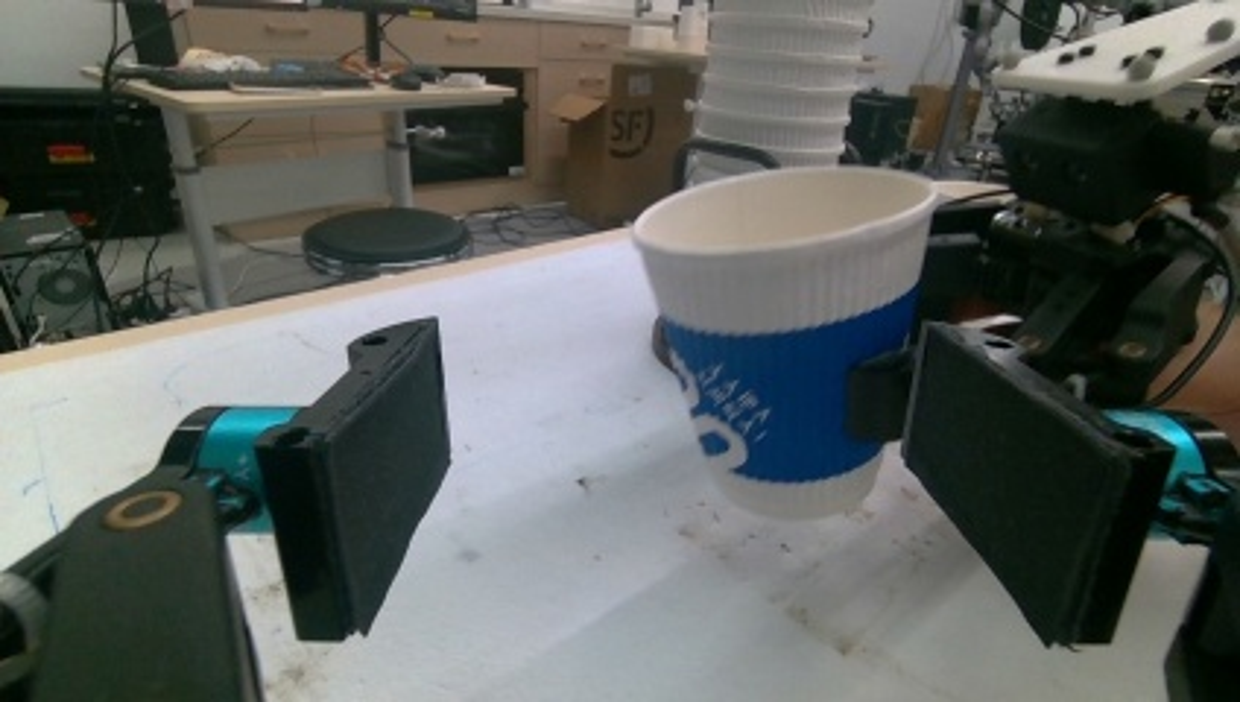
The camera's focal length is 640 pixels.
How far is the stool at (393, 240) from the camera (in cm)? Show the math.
True span ≈ 29.2 cm
Edge pixels: (305, 250), (465, 232)
Span in the image = √((465 - 305)² + (250 - 232)²) = 161 px
Depth = focal length · true span / span in the image = 640 · 29.2 / 161 = 116.1 cm
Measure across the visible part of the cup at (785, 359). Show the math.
True span ≈ 10.9 cm
Edge pixels: (785, 171), (785, 516)
Span in the image = 516 - 171 = 345 px
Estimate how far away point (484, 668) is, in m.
0.195
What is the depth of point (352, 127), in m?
2.091
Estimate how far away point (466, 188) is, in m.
2.820
